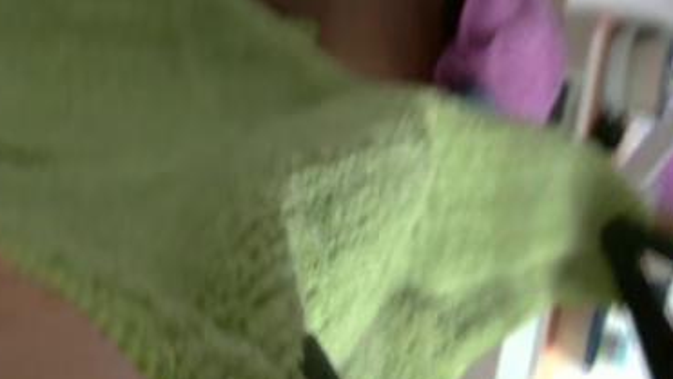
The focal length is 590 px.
How far apart are the spot at pixel (24, 22) and the spot at pixel (434, 28) in real space, point to point? Roughly is fine. Say it as you would aloud. Sixteen inches
how far away is the spot at pixel (648, 35) from the camera in this shot
Roughly is fine. Say it as you would aloud. Fifty inches
Let me know the depth of the spot at pixel (300, 378). Roughly is fine. Say it as you would aloud. Three inches
